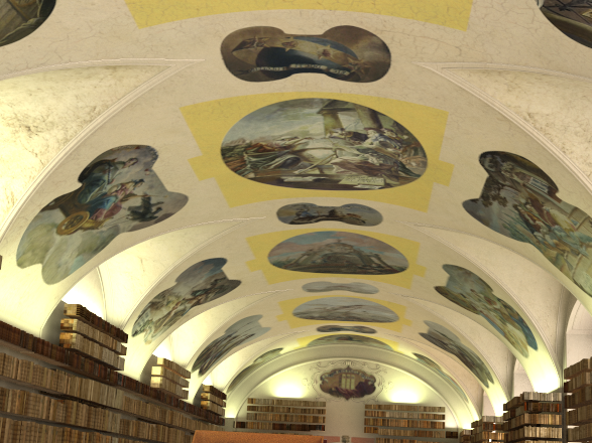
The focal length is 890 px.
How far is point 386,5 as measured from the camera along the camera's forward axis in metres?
11.4

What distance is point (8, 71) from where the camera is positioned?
11.6m

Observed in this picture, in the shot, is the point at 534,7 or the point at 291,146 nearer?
the point at 534,7

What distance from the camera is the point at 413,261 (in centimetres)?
2320

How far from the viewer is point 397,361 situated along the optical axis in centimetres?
3889

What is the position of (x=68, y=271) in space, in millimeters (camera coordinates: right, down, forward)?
(-4492, 986, 17597)

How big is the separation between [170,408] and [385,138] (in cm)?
1558

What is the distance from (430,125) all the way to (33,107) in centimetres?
621

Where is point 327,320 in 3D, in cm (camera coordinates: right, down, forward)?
(119, 378, 3383)

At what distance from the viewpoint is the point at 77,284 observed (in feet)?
65.9

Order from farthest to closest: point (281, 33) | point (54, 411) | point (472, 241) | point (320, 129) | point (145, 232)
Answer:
1. point (472, 241)
2. point (145, 232)
3. point (54, 411)
4. point (320, 129)
5. point (281, 33)

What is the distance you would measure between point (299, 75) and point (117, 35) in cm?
296

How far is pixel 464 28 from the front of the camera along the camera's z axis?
11437mm

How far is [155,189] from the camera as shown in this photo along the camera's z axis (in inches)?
673

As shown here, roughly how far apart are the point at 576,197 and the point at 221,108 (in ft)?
19.2

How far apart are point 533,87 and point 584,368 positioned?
17.7 feet

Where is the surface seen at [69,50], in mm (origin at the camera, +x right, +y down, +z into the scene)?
(-2962, -2225, 11824)

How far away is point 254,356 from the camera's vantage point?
121ft

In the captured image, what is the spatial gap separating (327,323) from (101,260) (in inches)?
674

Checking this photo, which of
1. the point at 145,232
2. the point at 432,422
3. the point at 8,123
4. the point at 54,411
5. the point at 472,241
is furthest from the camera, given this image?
the point at 432,422

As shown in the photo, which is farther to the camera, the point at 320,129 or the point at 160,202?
the point at 160,202

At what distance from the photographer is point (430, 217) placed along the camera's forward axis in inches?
758
